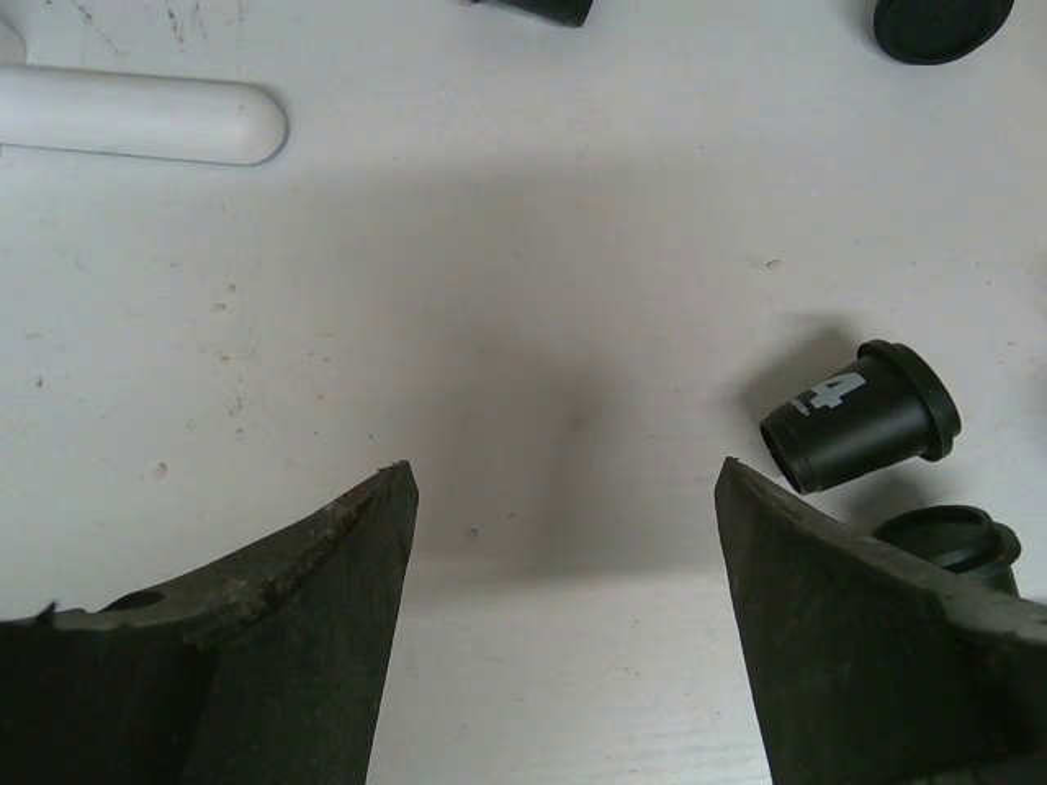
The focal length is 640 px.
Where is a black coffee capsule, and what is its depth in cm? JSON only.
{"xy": [880, 412], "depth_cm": 16.2}
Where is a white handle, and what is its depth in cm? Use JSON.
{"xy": [53, 107], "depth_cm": 20.6}
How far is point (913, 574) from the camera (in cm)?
8.0
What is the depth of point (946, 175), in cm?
20.3
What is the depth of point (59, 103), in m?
0.21
